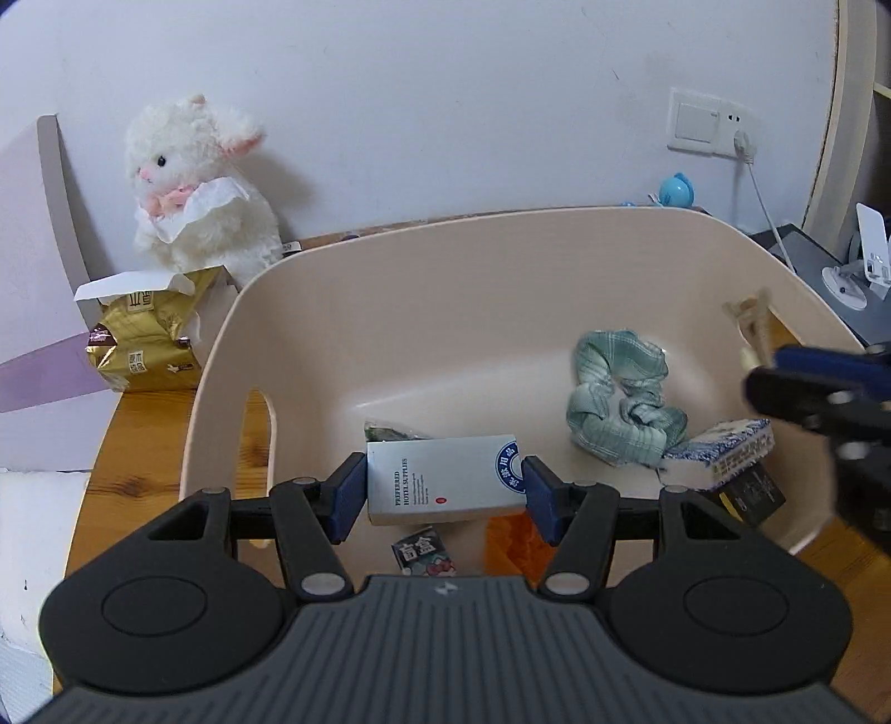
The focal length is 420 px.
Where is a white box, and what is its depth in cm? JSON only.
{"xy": [440, 479], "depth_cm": 14.0}
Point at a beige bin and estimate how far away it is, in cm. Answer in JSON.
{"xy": [500, 261], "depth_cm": 22.8}
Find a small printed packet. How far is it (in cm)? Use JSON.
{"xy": [424, 552], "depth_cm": 17.7}
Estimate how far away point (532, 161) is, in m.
0.442
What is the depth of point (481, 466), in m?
0.143
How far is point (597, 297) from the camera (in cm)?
25.6
